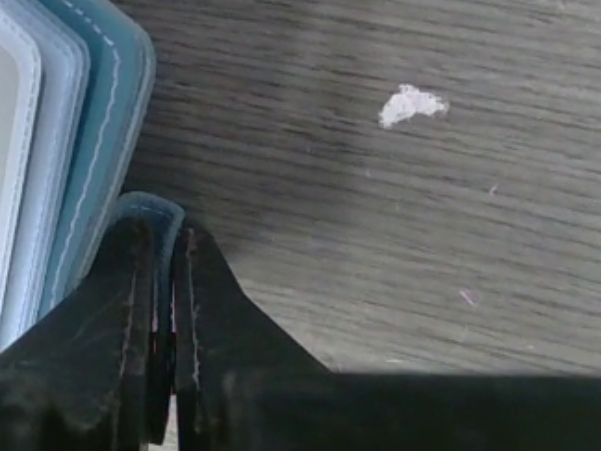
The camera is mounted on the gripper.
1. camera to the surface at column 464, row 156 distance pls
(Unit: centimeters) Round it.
13 cm
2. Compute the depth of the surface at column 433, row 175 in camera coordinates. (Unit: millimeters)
137 mm
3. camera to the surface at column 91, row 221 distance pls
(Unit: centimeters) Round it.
11 cm
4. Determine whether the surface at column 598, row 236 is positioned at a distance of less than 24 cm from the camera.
Yes
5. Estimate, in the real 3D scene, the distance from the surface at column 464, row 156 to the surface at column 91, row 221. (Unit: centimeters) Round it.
6 cm
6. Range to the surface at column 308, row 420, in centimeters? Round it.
3 cm
